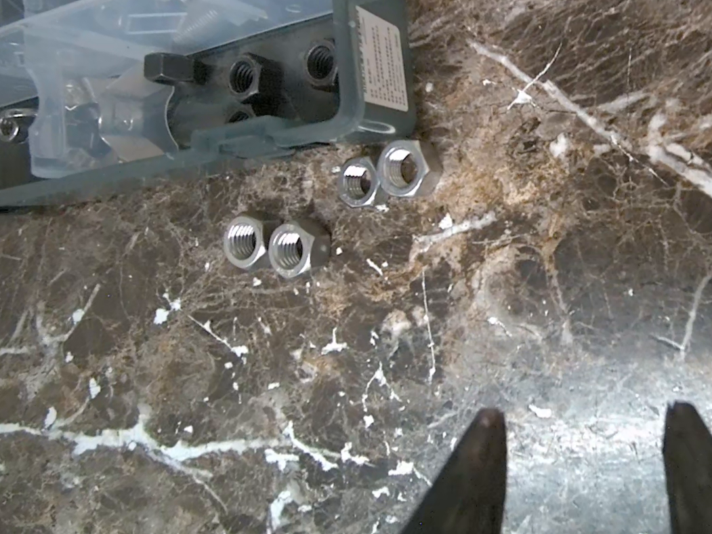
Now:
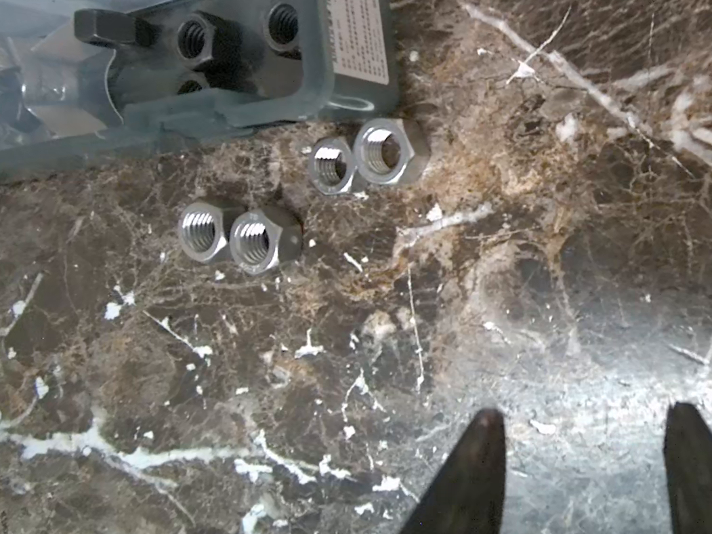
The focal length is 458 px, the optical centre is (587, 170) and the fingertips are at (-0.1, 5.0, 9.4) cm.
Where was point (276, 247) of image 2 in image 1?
[309, 254]
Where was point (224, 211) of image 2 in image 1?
[264, 223]
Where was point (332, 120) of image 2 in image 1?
[359, 142]
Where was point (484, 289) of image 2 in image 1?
[488, 288]
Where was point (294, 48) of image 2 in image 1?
[328, 82]
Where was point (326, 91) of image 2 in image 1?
[357, 116]
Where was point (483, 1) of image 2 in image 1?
[488, 39]
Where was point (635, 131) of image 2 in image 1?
[617, 147]
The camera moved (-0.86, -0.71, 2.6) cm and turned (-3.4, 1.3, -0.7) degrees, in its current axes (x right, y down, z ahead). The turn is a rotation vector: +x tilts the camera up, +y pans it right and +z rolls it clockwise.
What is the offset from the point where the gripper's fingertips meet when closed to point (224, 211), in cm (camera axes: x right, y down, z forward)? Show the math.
Match in image 1: (264, 223)
Lens distortion: small
Corrected for the turn = (264, 223) rotated by (3.4, -1.3, 0.7) degrees = (249, 192)
Parallax in x = 249 - 224 = 25 px
Pixels from centre = 249 - 587 = -338 px
Depth = (focal length * move right - pixels from centre * move ahead) / parallax = (458 * (-0.86) - (-338) * 2.6) / 25 = (-393.88 - (-878.8)) / 25 = 484.92 / 25 = 19.4 cm
Right of the camera ~ -15.5 cm
Down from the camera ~ 1.6 cm
From the fingertips = (right, down, depth) - fingertips = (-15.5, 1.6, 19.4) - (-0.1, 5.0, 9.4) = (-15.4, -3.4, 10.0) cm
Would the fingertips close on that exact spot? no
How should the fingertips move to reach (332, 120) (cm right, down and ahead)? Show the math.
Match in image 1: (359, 142)
Lens distortion: small
Corrected for the turn = (359, 142) rotated by (3.4, -1.3, 0.7) degrees = (345, 111)
Parallax in x = 345 - 332 = 13 px
Pixels from centre = 345 - 587 = -242 px
Depth = (focal length * move right - pixels from centre * move ahead) / parallax = (458 * (-0.86) - (-242) * 2.6) / 13 = (-393.88 - (-629.2)) / 13 = 235.32 / 13 = 18.1 cm
Right of the camera = (x - centre x) * depth / focal length = (332 - 587) * 18.1 / 458 = -10.1 cm
Down from the camera = (y - centre y) * depth / focal length = (120 - 170) * 18.1 / 458 = -2.0 cm
From the fingertips = (right, down, depth) - fingertips = (-10.1, -2.0, 18.1) - (-0.1, 5.0, 9.4) = (-10.0, -7.0, 8.7) cm
Would the fingertips close on that exact spot? no
